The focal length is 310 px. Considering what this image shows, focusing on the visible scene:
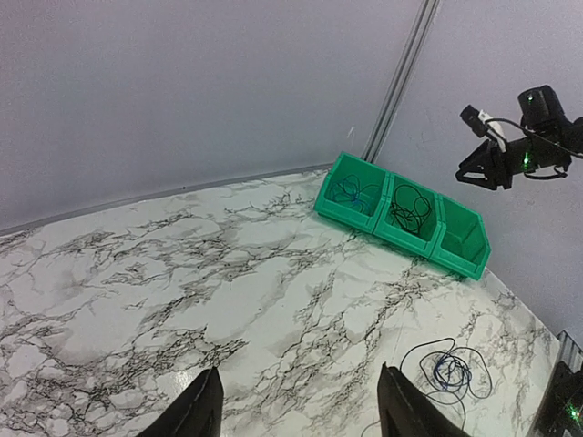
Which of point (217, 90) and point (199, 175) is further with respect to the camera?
point (199, 175)

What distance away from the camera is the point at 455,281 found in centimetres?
55.1

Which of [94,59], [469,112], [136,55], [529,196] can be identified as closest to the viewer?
[94,59]

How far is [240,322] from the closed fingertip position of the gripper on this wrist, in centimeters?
31.0

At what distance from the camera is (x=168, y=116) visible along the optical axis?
469 mm

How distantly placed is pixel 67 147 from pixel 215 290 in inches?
13.04

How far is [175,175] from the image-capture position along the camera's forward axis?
0.556m

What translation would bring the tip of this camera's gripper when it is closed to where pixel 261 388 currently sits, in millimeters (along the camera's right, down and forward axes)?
(-42, 138, 230)

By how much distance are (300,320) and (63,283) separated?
34.3 centimetres

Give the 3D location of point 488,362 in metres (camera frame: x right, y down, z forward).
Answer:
(0.321, 0.232, 0.412)

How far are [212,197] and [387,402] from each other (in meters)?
0.532

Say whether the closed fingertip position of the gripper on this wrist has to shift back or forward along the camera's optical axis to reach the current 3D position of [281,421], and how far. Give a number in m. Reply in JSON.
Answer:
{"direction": "forward", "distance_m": 0.202}

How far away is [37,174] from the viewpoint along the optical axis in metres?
0.372

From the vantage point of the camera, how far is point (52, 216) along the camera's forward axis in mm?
430

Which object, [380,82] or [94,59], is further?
[380,82]

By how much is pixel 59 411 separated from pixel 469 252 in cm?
75.2

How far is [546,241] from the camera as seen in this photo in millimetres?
537

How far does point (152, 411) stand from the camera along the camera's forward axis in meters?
0.265

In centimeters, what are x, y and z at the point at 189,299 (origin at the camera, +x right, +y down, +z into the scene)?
(-14.5, 10.0, 39.0)

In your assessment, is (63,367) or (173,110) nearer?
(63,367)

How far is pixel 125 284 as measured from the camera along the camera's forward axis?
1.234ft

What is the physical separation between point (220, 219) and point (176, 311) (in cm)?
19.9

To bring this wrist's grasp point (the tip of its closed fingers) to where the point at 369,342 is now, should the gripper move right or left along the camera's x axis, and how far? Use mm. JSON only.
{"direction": "right", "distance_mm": 101}

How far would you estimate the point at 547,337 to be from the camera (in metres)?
0.483

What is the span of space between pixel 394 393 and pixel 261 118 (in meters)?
0.588

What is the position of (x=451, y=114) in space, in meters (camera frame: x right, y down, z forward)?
(0.382, -0.273, 0.664)

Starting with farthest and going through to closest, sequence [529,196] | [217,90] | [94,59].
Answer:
[529,196] > [217,90] > [94,59]
